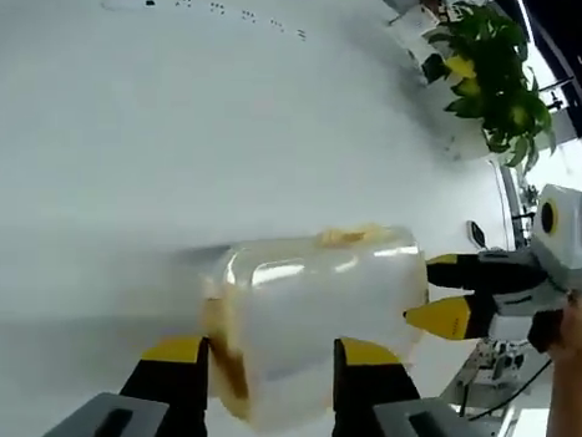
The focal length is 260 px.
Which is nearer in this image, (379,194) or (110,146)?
(110,146)

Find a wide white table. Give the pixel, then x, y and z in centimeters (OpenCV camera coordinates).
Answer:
(127, 133), at (-11.8, -6.3, 15.9)

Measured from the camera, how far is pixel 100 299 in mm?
129

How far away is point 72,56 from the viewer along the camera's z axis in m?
0.133

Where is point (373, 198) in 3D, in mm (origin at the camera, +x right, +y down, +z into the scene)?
(98, -24, 303)

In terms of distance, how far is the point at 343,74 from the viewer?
336 millimetres

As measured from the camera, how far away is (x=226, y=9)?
0.787 feet

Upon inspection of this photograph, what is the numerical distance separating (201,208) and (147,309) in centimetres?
8.1

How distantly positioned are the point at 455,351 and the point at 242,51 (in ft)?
1.952

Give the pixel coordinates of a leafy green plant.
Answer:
(495, 71)

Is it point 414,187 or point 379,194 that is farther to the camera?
point 414,187

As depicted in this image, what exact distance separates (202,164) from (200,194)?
0.024m

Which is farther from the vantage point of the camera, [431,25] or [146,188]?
[431,25]

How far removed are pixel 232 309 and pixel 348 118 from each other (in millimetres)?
281

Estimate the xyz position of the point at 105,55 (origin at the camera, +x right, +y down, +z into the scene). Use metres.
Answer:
(-0.157, -0.142, 0.152)

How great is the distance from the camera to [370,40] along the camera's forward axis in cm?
45.0

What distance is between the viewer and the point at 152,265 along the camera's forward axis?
0.155 meters

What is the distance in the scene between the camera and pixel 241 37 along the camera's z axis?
0.242 m

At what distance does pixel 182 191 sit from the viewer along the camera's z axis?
0.178 meters
